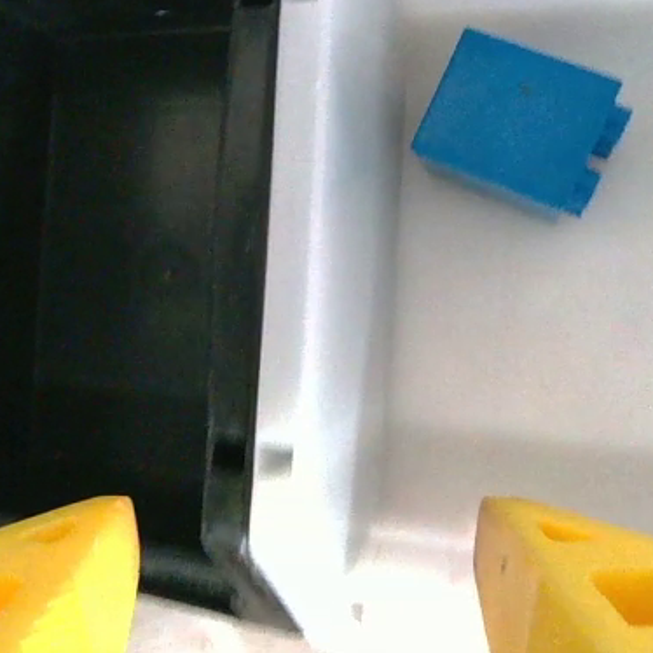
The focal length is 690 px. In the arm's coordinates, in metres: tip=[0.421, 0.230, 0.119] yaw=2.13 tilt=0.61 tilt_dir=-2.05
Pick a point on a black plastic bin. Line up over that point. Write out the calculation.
Black plastic bin: at (250, 196)
Where the gripper would land: (427, 423)
Offset right in the image: about -0.020 m
Offset up in the image: about 0.053 m
Image right, in the arm's axes = (cos(yaw), sin(yaw)) = (cos(2.13), sin(2.13)) = (-0.531, 0.848)
Image up, in the arm's axes = (-sin(yaw), cos(yaw)) = (-0.848, -0.531)
Move = offset right * image right + offset up * image up = -0.020 * (-0.531, 0.848) + 0.053 * (-0.848, -0.531) = (-0.034, -0.045) m
Target = tip + move = (0.421, 0.230) + (-0.034, -0.045) = (0.387, 0.185) m
Length of the move = sqrt((-0.034)^2 + (-0.045)^2) = 0.056 m
Already lined up (within 0.02 m)? 0.056 >= 0.02, so no
